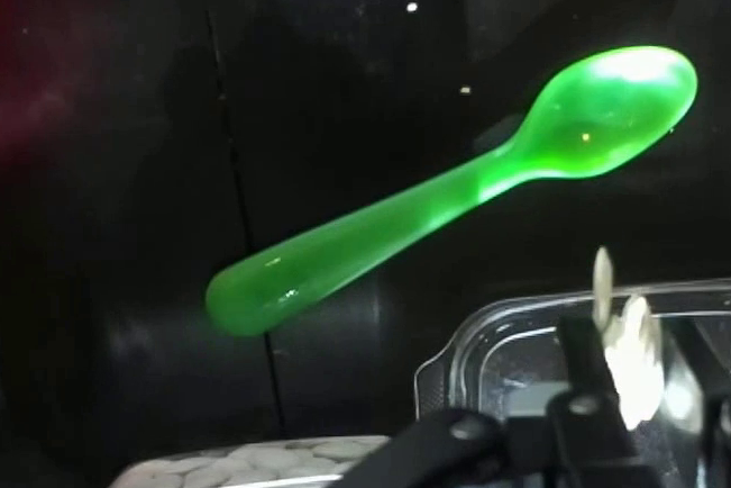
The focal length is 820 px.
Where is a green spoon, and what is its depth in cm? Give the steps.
Pixel: (615, 101)
Opposite edges: (207, 309), (691, 67)
Apparent size = √((691 − 207)² + (309 − 67)²) = 541 px
Real size ≈ 15.9 cm
Depth = focal length × real size / apparent size = 820 × 15.9 / 541 = 24.1 cm
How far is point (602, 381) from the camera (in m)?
0.136
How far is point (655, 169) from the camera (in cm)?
26.0
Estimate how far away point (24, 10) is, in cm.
22.0
